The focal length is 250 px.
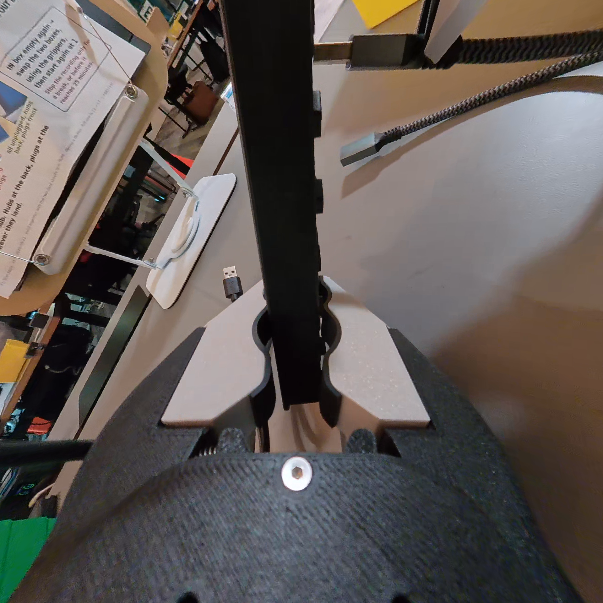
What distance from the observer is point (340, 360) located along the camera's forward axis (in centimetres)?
8.1

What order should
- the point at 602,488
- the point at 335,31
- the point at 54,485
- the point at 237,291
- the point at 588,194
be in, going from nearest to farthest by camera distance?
1. the point at 602,488
2. the point at 588,194
3. the point at 237,291
4. the point at 335,31
5. the point at 54,485

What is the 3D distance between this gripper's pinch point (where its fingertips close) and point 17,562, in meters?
0.332

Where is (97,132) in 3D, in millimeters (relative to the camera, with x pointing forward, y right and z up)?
(253, -204, 170)

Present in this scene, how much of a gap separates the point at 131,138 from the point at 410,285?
1.048 feet

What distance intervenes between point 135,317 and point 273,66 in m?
0.493

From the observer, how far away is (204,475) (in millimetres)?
50

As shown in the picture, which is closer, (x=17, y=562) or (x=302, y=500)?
(x=302, y=500)

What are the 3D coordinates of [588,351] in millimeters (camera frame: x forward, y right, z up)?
(97, 110, -19)

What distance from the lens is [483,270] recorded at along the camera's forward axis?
0.422 ft

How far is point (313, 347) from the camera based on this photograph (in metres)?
0.106

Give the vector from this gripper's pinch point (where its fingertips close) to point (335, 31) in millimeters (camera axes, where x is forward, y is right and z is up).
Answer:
(175, 44, 336)

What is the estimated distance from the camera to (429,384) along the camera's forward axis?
73mm

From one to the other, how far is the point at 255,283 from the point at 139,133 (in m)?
0.212

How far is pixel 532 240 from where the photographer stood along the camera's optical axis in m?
0.120

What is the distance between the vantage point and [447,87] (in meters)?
0.183

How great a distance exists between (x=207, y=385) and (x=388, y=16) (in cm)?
38.0

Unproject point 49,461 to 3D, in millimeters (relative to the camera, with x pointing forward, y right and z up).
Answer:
(113, -113, -72)

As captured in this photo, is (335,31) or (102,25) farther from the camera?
(335,31)

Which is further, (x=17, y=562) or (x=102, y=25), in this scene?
(x=102, y=25)

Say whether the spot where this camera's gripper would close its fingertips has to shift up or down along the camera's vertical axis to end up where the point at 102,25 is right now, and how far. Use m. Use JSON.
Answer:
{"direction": "up", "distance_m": 0.255}

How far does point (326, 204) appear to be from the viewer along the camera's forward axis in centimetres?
22.4

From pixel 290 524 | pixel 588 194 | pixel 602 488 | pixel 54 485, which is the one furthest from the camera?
pixel 54 485

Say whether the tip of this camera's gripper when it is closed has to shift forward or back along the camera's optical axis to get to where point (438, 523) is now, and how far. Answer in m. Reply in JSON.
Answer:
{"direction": "back", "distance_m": 0.109}

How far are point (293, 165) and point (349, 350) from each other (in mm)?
59

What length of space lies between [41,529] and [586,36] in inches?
18.92

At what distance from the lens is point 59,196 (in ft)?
0.801
